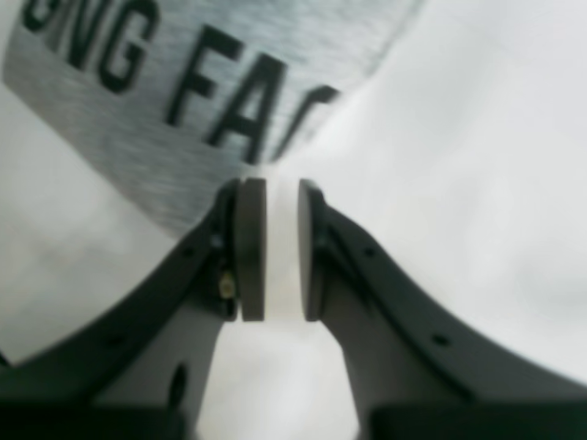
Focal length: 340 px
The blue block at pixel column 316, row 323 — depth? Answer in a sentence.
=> I can't see the blue block here.
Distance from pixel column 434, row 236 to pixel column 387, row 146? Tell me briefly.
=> Best guess: 4.7 cm.
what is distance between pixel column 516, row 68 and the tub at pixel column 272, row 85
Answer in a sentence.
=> This photo doesn't show any tub.
